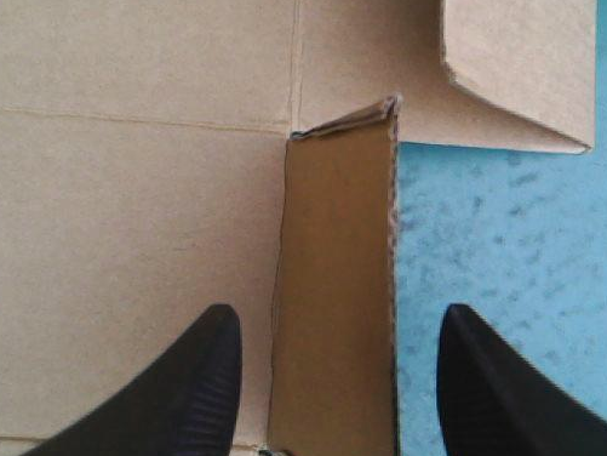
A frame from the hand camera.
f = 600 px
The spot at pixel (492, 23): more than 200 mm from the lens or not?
no

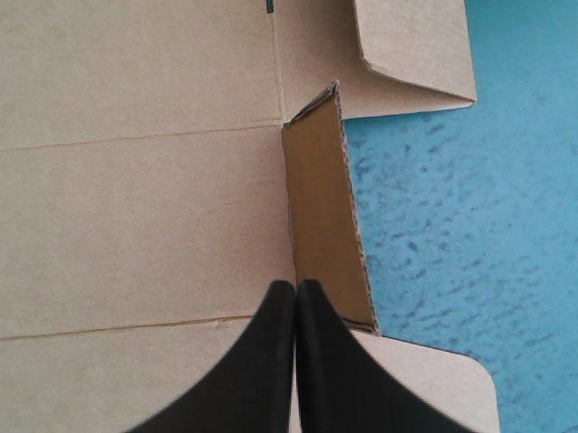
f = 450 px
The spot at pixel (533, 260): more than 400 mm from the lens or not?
no

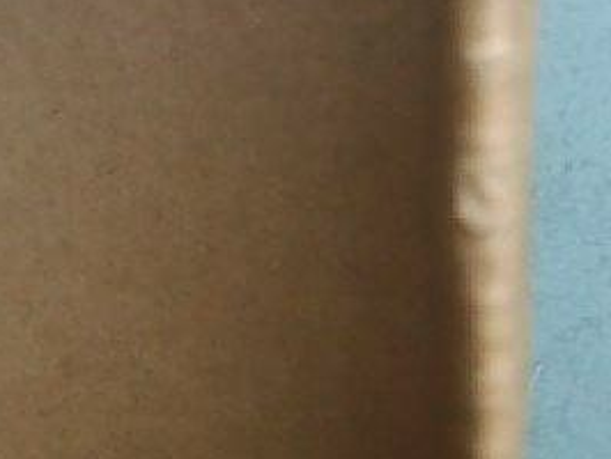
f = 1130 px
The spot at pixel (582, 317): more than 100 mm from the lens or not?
yes

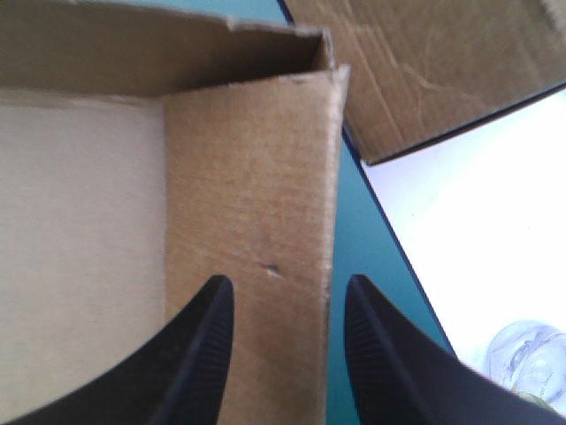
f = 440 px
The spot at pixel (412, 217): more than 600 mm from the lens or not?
no

